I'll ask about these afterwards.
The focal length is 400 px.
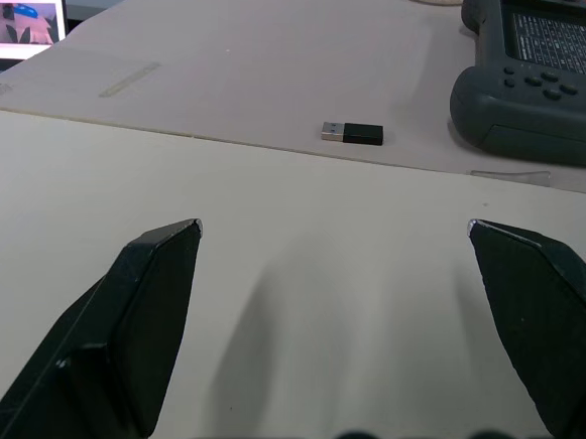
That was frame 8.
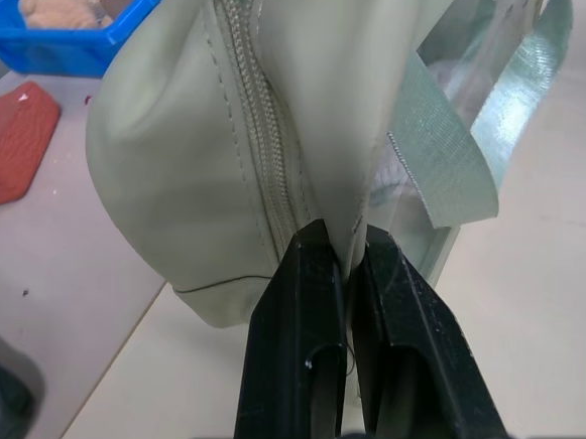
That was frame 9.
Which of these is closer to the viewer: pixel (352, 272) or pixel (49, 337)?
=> pixel (352, 272)
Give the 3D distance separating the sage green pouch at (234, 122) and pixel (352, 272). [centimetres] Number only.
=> 4.3
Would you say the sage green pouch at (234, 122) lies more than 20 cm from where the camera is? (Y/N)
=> N
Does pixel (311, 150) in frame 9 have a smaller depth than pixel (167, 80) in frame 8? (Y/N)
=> Y
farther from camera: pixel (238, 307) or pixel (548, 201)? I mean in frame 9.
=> pixel (548, 201)
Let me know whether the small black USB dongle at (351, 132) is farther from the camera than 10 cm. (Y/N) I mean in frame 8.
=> Y
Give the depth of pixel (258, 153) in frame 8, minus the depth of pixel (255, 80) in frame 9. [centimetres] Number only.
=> 11.9
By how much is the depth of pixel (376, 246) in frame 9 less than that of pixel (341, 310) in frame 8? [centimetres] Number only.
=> 6.1
